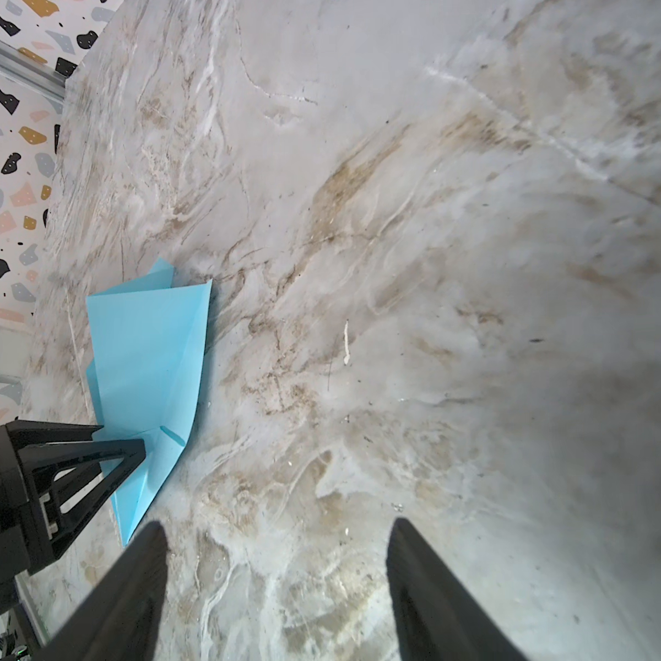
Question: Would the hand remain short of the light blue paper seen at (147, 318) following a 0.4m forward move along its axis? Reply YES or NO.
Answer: NO.

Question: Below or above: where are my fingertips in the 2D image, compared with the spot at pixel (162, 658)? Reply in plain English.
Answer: In the 2D image, the fingertips are above the spot at pixel (162, 658).

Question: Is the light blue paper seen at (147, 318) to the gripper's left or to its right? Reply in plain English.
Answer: Looks like left.

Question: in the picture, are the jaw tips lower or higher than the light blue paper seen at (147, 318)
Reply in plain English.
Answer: In the picture, the jaw tips appear lower than the light blue paper seen at (147, 318).

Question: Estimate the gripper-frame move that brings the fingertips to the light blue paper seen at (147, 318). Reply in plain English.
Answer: Go 0.087m left, 0.022m down and 0.170m forward.

